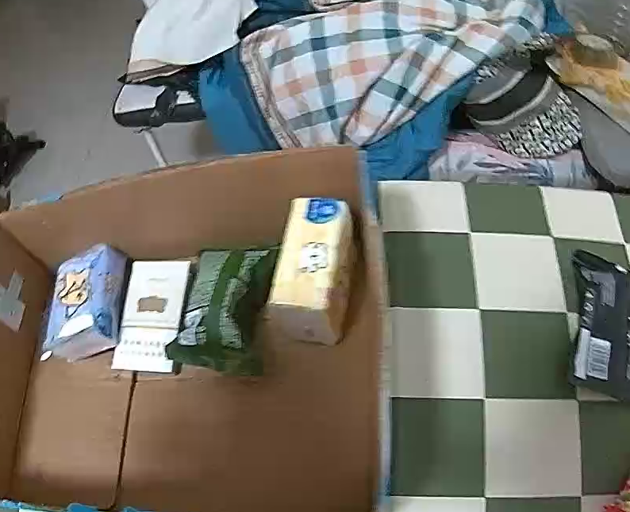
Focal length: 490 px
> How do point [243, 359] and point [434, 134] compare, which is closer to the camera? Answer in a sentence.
Depth-wise, of point [243, 359] and point [434, 134], the nearer is point [243, 359].
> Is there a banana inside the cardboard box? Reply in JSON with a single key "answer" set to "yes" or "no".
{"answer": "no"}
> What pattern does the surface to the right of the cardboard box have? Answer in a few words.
Green and white checks
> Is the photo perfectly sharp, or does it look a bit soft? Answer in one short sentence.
The photo looks a bit soft, with fine print hard to read.
